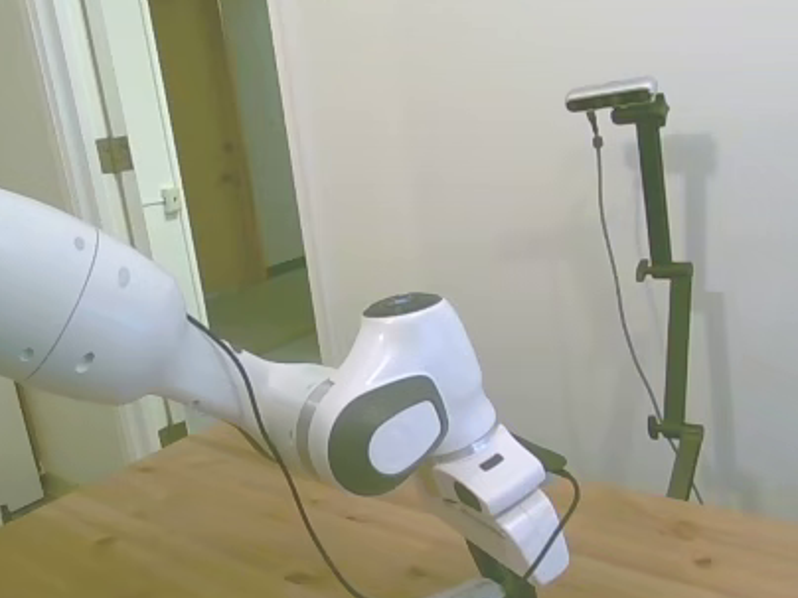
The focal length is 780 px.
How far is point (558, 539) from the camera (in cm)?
63.7
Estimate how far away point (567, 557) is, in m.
0.642
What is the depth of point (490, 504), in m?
0.620
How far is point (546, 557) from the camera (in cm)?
63.3
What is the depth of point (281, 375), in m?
0.675
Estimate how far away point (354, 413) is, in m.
0.583
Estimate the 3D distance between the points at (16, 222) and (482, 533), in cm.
46.8
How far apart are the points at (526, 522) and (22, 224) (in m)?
0.434
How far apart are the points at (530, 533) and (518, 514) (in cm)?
1.8
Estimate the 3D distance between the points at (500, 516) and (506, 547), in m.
0.048
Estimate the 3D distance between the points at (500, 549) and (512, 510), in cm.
6.3
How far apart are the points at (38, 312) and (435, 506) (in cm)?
46.4
